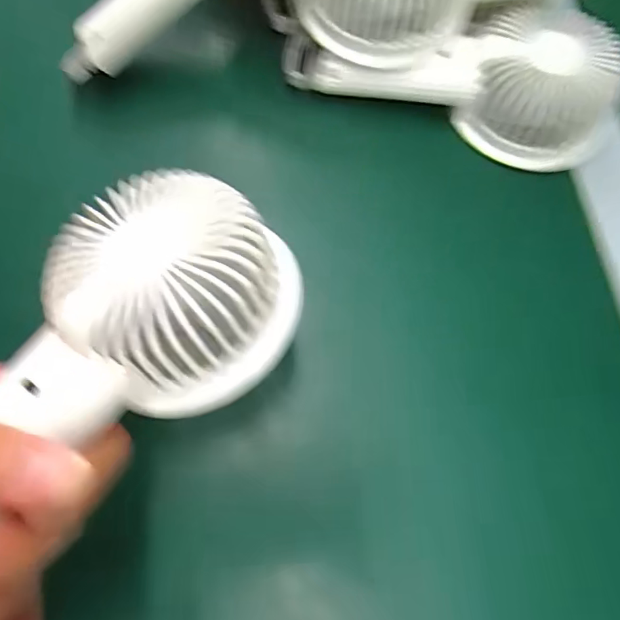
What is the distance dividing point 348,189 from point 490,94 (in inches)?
5.47

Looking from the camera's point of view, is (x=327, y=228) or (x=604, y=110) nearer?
(x=604, y=110)

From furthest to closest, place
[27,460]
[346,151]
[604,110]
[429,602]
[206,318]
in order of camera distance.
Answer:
[429,602], [346,151], [604,110], [206,318], [27,460]

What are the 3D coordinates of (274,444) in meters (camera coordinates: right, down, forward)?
(-0.037, 0.140, 0.543)

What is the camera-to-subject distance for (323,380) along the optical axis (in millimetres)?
526

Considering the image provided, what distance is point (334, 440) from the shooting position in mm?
535

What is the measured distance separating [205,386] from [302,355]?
34.2 centimetres

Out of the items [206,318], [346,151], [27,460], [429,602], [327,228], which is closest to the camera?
[27,460]

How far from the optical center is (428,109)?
0.301m

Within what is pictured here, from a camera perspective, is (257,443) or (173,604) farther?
(257,443)

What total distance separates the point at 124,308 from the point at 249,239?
0.052 m

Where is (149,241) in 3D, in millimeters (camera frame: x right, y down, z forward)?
(-56, -24, 178)

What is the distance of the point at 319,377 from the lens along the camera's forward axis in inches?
20.73

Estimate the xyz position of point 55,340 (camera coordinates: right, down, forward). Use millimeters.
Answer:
(-86, 10, 173)

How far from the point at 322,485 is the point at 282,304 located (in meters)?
0.398

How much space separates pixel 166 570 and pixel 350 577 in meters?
0.311

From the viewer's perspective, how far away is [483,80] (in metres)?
0.277

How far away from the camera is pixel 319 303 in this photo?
0.490 meters

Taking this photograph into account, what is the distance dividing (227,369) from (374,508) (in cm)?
40.5

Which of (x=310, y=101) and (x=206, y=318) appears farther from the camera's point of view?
(x=310, y=101)

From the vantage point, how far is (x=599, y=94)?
0.893 ft

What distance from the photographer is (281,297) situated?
0.190m

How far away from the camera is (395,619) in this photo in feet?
1.654
